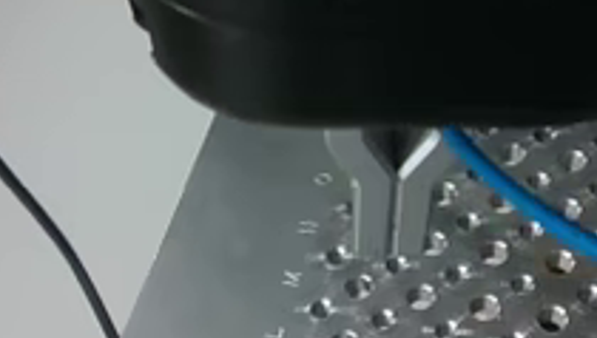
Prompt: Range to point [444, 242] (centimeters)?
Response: 28.0 centimeters

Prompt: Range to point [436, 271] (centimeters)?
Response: 27.4 centimeters

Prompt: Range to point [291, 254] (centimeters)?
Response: 28.8 centimeters

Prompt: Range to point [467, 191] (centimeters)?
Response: 29.0 centimeters

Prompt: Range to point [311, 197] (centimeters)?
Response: 30.0 centimeters

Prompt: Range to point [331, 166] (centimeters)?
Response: 30.7 centimeters

